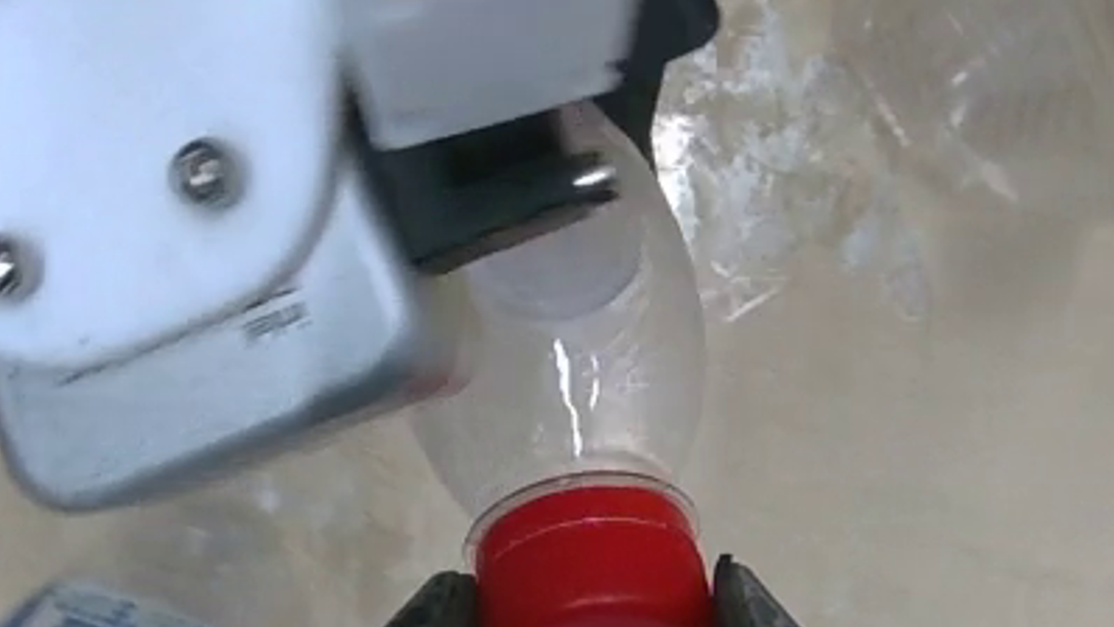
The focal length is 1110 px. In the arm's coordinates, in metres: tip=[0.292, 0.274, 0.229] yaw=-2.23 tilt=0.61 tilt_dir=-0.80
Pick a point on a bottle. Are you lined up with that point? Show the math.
Bottle: at (561, 446)
Going straight down, the gripper lands at: (594, 588)
Gap right in the image: about -0.003 m
Gap up in the image: about 0.018 m
Image right, in the arm's axes = (cos(yaw), sin(yaw)) = (cos(-2.23), sin(-2.23)) = (-0.612, -0.790)
Image up, in the arm's axes = (-sin(yaw), cos(yaw)) = (0.790, -0.612)
Move = gap right * image right + gap up * image up = -0.003 * (-0.612, -0.790) + 0.018 * (0.790, -0.612) = (0.016, -0.009) m
Goal = tip + move = (0.292, 0.274) + (0.016, -0.009) = (0.308, 0.265) m
Distance to move = sqrt(0.016^2 + (-0.009)^2) = 0.018 m
Lined up (within 0.02 m)? 0.018 < 0.02, so yes
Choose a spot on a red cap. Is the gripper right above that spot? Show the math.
Red cap: at (591, 578)
Going straight down, the gripper lands at: (594, 588)
Gap right in the image: about -0.001 m
Gap up in the image: about 0.007 m
Image right, in the arm's axes = (cos(yaw), sin(yaw)) = (cos(-2.23), sin(-2.23)) = (-0.612, -0.790)
Image up, in the arm's axes = (-sin(yaw), cos(yaw)) = (0.790, -0.612)
Move = gap right * image right + gap up * image up = -0.001 * (-0.612, -0.790) + 0.007 * (0.790, -0.612) = (0.006, -0.003) m
Goal = tip + move = (0.292, 0.274) + (0.006, -0.003) = (0.298, 0.271) m
Distance to move = sqrt(0.006^2 + (-0.003)^2) = 0.007 m
Lined up (within 0.02 m)? 0.007 < 0.02, so yes
